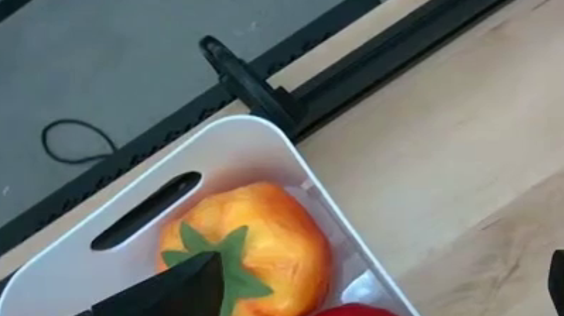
depth of the spot at pixel (474, 61)
Use m. A rough figure will do. 0.25
depth of the spot at pixel (477, 13)
Use m. A rough figure will do. 0.25
depth of the spot at pixel (126, 275)
Use m. A rough figure will do. 0.23
depth of the spot at pixel (505, 124)
Use m. A rough figure will do. 0.24
depth of the spot at pixel (324, 144)
Use m. A rough figure will do. 0.26
depth of the spot at pixel (178, 40)
Use m. A rough figure will do. 1.37
How far is the spot at pixel (505, 124) located from the spot at pixel (248, 232) (m)? A rough figure will do. 0.15
Find the depth of the spot at pixel (248, 232). Use m. A rough figure will do. 0.19
